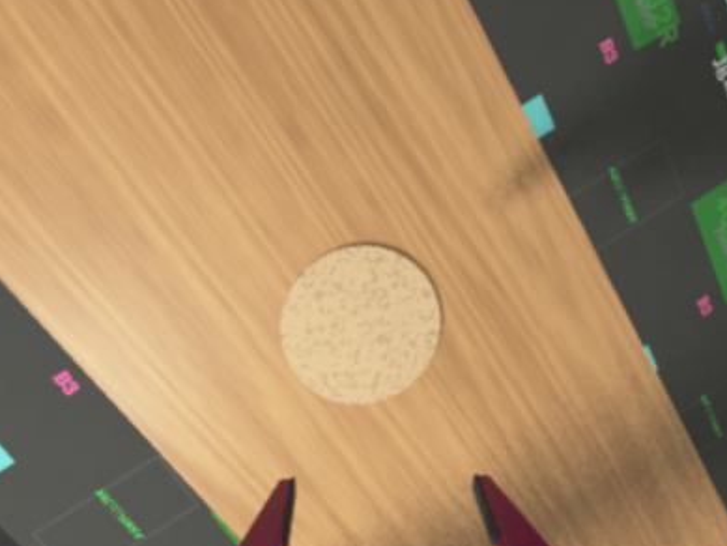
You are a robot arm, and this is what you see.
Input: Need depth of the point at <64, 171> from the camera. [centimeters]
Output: 24.4cm from the camera.
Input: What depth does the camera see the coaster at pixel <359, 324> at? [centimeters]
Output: Its depth is about 28.1cm.
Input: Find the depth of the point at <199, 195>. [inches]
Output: The camera is 10.2in from the point at <199, 195>.
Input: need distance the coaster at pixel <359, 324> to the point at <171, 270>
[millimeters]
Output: 116mm or so.
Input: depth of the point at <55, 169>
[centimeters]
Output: About 24.3cm.
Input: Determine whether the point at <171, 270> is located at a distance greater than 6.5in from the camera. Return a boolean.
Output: True
